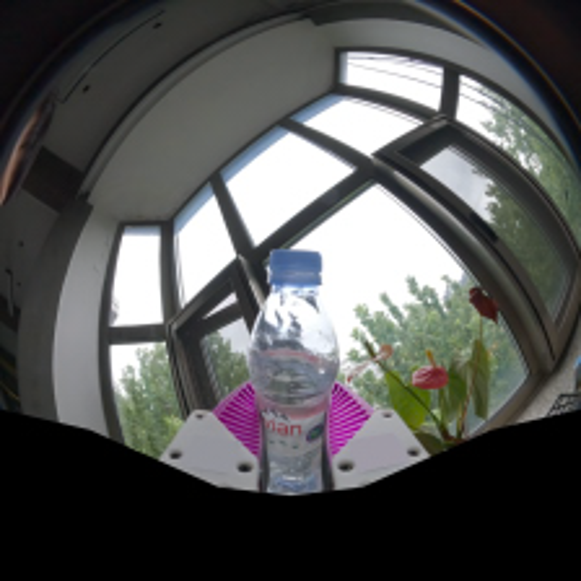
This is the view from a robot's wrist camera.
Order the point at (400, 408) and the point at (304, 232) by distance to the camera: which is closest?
the point at (400, 408)
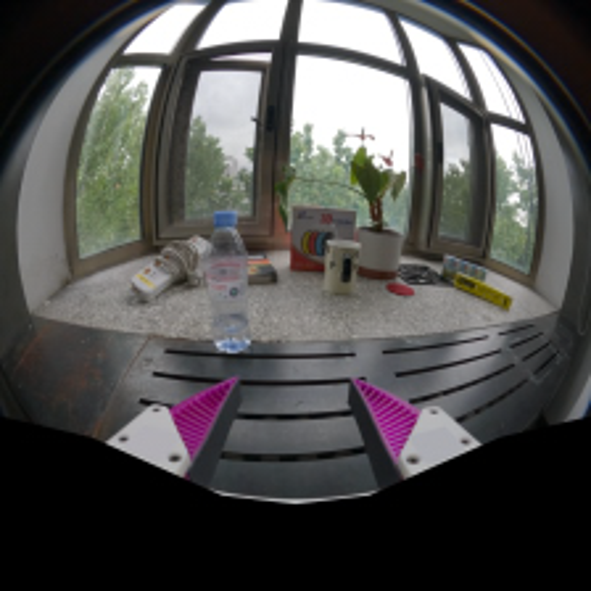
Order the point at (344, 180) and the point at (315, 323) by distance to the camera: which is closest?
the point at (315, 323)
